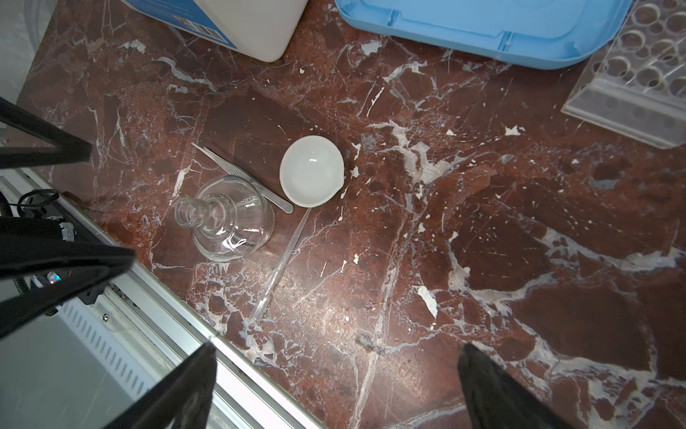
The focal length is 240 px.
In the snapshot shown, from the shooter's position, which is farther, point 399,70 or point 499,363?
point 399,70

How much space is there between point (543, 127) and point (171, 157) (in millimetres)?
404

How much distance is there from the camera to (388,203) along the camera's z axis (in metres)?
0.24

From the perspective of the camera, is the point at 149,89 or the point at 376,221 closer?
the point at 376,221

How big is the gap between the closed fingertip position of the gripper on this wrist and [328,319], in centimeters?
15.6

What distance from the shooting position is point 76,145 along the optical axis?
166 millimetres

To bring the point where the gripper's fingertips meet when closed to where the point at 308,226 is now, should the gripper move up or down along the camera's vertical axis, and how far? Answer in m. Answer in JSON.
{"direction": "up", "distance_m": 0.040}

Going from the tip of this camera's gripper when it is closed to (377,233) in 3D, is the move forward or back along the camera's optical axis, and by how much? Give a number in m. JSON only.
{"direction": "forward", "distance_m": 0.142}

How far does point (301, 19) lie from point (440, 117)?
192mm

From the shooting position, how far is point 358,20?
0.800 feet

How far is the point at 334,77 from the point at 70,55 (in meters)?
0.45

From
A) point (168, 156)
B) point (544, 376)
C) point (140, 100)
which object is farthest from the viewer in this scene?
point (140, 100)

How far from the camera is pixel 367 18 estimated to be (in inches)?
9.84

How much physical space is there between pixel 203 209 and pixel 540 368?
29.8 cm

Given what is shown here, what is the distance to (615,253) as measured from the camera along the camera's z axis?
188 millimetres

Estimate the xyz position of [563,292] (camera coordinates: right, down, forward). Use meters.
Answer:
(0.185, 0.058, 0.194)

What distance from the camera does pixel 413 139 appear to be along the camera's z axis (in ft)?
0.77

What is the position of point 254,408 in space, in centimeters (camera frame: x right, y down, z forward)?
(-8.4, 19.0, 25.5)

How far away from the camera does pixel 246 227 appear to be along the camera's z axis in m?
0.22

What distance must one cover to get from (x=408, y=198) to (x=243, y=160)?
191 millimetres

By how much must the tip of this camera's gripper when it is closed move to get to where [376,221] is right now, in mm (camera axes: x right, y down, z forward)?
(43, -45, 144)

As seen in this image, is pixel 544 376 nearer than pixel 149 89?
Yes

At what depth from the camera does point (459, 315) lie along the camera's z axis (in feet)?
0.70

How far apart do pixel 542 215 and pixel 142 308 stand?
443mm

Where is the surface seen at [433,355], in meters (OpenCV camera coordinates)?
(0.089, 0.116, 0.215)

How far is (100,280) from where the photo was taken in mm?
128

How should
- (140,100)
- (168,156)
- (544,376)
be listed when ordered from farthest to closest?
(140,100) → (168,156) → (544,376)
